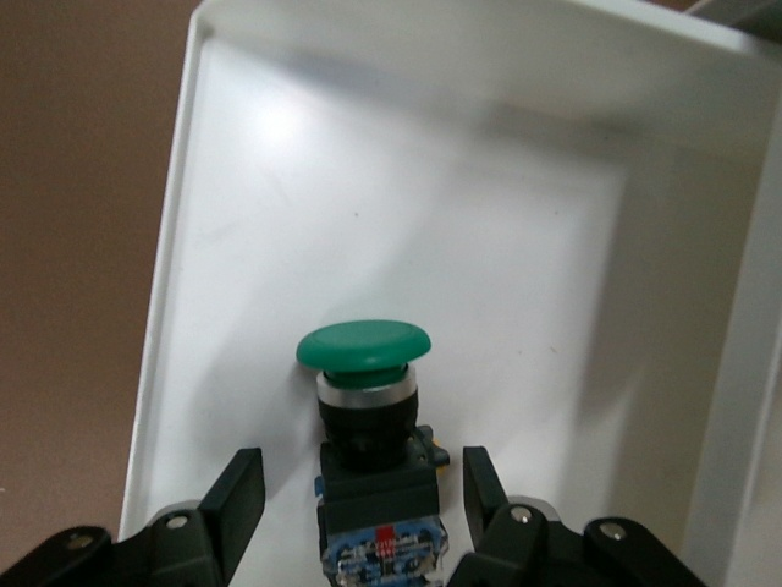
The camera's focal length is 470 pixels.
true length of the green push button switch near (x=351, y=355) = 0.034 metres
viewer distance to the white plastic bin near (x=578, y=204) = 0.164 metres
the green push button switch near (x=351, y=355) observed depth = 0.120 metres
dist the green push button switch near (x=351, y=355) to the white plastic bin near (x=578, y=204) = 0.098 metres
